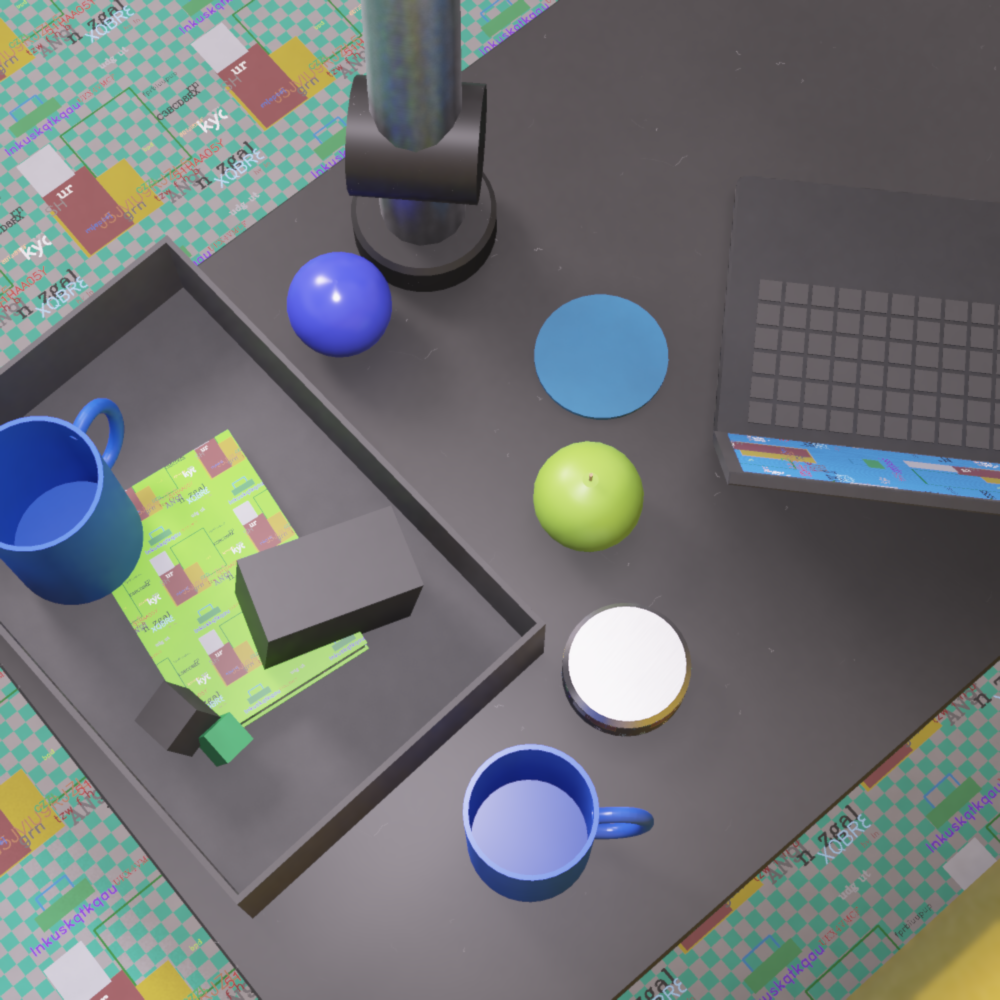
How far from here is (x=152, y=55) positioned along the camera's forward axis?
7.077 feet

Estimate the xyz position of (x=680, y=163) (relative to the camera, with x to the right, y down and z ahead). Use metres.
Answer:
(0.134, -0.250, 1.401)

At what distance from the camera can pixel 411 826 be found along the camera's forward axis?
1.242m

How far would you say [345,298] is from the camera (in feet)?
4.227

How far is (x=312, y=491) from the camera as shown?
51.79 inches

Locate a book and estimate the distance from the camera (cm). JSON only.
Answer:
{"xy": [198, 583], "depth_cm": 127.8}

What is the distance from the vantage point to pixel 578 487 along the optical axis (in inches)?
49.07

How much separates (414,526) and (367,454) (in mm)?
73

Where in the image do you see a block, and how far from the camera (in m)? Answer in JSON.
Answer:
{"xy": [327, 586], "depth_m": 1.196}

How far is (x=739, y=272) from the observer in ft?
4.458

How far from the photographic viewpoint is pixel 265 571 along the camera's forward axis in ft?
3.915

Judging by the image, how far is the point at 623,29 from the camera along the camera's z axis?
143.9 centimetres

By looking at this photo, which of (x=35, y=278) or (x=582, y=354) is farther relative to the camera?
(x=35, y=278)

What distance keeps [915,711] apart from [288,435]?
472mm

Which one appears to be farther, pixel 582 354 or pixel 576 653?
pixel 582 354

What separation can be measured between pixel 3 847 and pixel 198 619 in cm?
71.1

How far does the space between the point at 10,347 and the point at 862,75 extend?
3.358 ft

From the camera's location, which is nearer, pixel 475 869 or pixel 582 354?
pixel 475 869

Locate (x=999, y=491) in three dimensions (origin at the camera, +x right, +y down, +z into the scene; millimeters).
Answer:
(309, -5, 1167)
